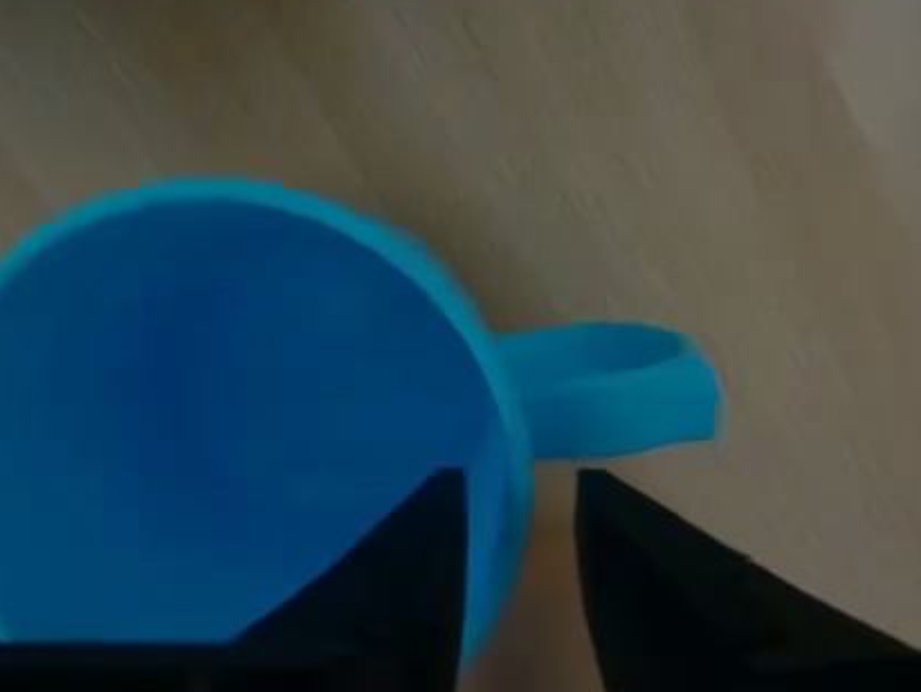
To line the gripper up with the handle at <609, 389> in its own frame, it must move 2 cm up.
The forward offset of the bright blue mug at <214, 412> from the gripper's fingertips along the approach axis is 3 cm.
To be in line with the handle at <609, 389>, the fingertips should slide 1 cm to the right.
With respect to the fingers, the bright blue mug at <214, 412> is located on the left.
